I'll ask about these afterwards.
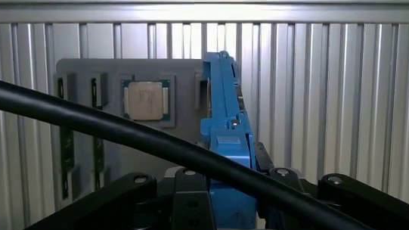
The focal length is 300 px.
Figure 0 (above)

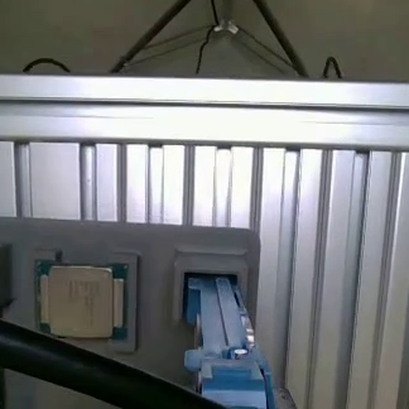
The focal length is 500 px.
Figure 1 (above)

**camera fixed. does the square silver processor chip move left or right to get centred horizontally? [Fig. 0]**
right

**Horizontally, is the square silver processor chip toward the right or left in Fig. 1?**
left

